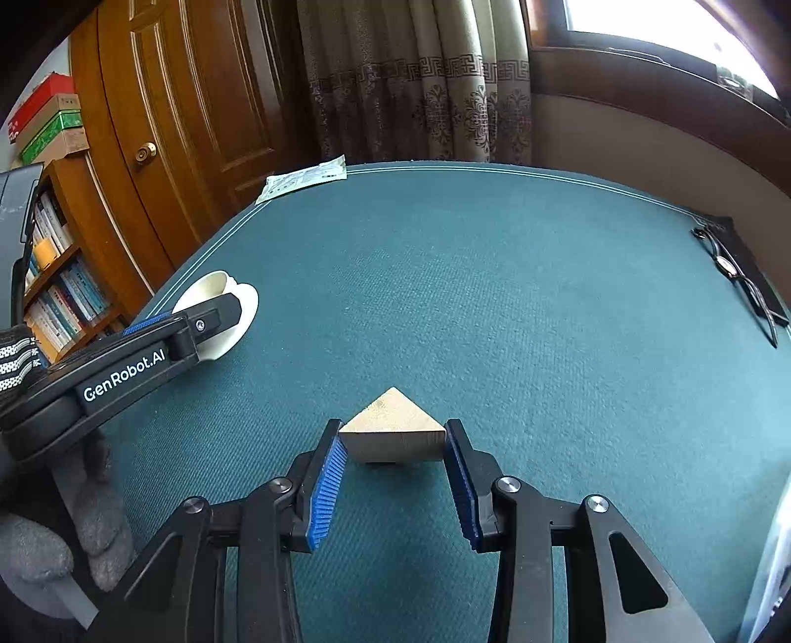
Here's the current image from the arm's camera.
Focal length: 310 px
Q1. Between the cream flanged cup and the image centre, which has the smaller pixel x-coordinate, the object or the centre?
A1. The object.

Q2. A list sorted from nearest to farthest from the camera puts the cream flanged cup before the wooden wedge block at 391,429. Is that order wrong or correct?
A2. Wrong.

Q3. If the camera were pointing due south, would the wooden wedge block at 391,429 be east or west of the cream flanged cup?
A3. West.

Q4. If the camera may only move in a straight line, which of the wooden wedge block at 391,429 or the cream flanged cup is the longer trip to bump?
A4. The cream flanged cup.

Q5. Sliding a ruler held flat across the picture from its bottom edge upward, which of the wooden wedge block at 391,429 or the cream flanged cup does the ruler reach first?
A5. The wooden wedge block.

